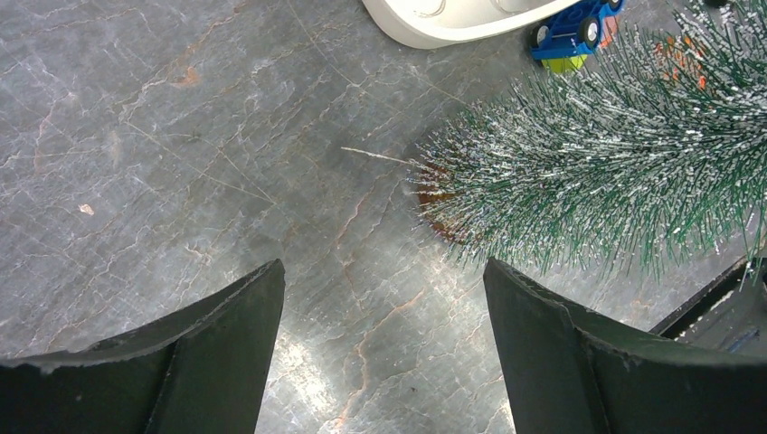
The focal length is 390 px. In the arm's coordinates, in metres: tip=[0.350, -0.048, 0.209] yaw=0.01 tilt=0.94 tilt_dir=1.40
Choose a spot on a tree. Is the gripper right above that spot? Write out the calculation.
Tree: at (602, 167)
Where the gripper would land: (331, 248)
Error right in the image ≈ 0.102 m
Error up in the image ≈ 0.042 m
Image right, in the arm's axes = (cos(yaw), sin(yaw)) = (cos(0.01), sin(0.01)) = (1.000, 0.010)
Image up, in the arm's axes = (-sin(yaw), cos(yaw)) = (-0.010, 1.000)
Move = error right × image right + error up × image up = 0.102 × (1.000, 0.010) + 0.042 × (-0.010, 1.000) = (0.102, 0.043) m
Goal = tip + move = (0.350, -0.048) + (0.102, 0.043) = (0.452, -0.005) m
Distance to move = √(0.102² + 0.043²) = 0.111 m
Lined up (within 0.02 m)? 0.111 ≥ 0.02, so no
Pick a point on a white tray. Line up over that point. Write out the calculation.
White tray: at (427, 24)
Where the gripper would land: (331, 248)
Error right in the image ≈ 0.060 m
Error up in the image ≈ 0.163 m
Image right, in the arm's axes = (cos(yaw), sin(yaw)) = (cos(0.01), sin(0.01)) = (1.000, 0.010)
Image up, in the arm's axes = (-sin(yaw), cos(yaw)) = (-0.010, 1.000)
Move = error right × image right + error up × image up = 0.060 × (1.000, 0.010) + 0.163 × (-0.010, 1.000) = (0.058, 0.164) m
Goal = tip + move = (0.350, -0.048) + (0.058, 0.164) = (0.408, 0.116) m
Distance to move = √(0.058² + 0.164²) = 0.174 m
Lined up before moving (within 0.02 m)? 0.174 ≥ 0.02, so no
